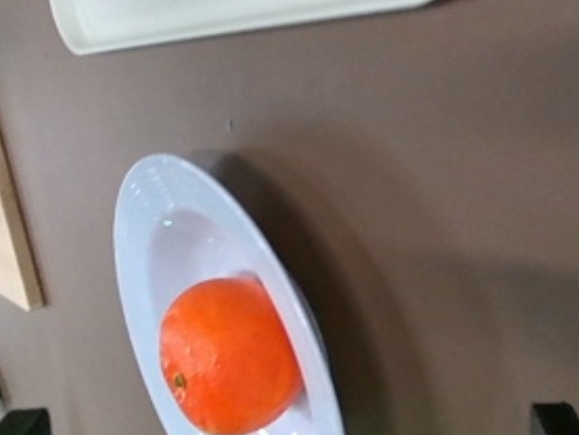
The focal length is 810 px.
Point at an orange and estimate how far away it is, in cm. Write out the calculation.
Position in the image: (228, 356)
Edges: (192, 288), (262, 428)
Apparent size = √((262 − 192)² + (428 − 288)²) = 157 px
Physical size ≈ 7.3 cm
Depth = focal length × physical size ÷ apparent size = 810 × 7.3 ÷ 157 = 37.7 cm
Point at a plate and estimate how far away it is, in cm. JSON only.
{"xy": [149, 224], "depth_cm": 44.4}
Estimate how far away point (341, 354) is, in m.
0.377
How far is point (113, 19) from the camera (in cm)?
48.2
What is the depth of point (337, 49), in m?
0.322
